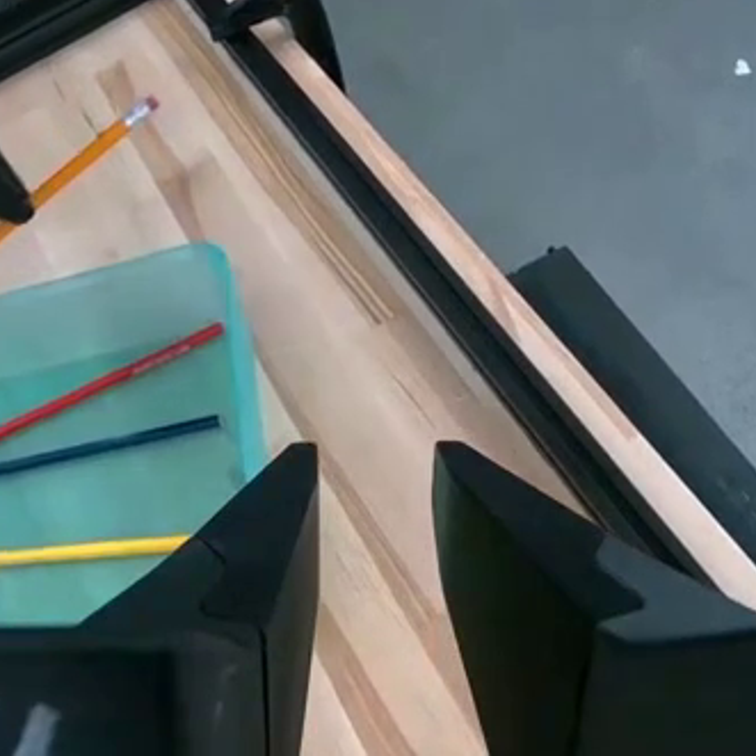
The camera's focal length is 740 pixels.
To keep the yellow pencil at (x=113, y=549) in the shot while discarding one half, left or right, which half goes?

right

Imagine arms parked at each side of the frame. Which arm, left or right, would need to stretch less to reach the red pencil at (x=179, y=348)?

left

In photo terms, if a rope tied to the red pencil at (x=179, y=348) is pulled rightwards, does the red pencil at (x=179, y=348) move away from the centre or toward the centre?

toward the centre

Using top-left origin pixel coordinates, which of the red pencil at (x=179, y=348) or the yellow pencil at (x=113, y=549) has the maximum vertical coordinate?

the yellow pencil

To look directly at the yellow pencil at (x=113, y=549), should a person sharing the camera's viewpoint turn left or right?

left

